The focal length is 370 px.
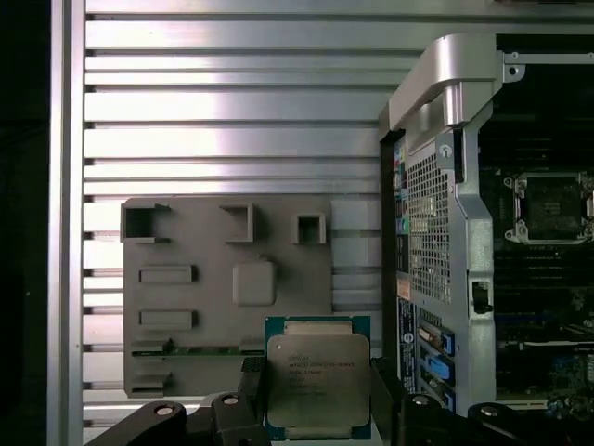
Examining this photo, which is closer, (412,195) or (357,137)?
(412,195)

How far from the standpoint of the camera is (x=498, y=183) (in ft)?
1.25

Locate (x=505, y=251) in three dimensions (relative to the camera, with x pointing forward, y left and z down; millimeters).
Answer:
(380, -219, 26)

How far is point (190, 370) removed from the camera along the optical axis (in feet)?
1.26

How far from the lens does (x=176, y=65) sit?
15.76 inches

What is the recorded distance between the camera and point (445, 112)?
0.24 meters

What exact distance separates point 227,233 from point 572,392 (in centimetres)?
39.6

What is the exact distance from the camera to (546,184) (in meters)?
0.38

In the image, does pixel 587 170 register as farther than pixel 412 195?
Yes

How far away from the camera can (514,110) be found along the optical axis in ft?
1.18

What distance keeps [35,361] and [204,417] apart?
1.43 m

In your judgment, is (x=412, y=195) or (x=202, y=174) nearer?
(x=412, y=195)

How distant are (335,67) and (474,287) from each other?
0.932 ft

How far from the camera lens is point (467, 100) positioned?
0.769 feet

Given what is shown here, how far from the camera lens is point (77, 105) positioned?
1.300 ft

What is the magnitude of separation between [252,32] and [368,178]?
8.04 inches

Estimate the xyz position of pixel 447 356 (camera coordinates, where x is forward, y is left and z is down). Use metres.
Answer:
(0.258, -0.108, 0.091)

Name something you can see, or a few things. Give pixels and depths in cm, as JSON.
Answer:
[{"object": "cpu", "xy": [317, 381], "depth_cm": 15.0}]
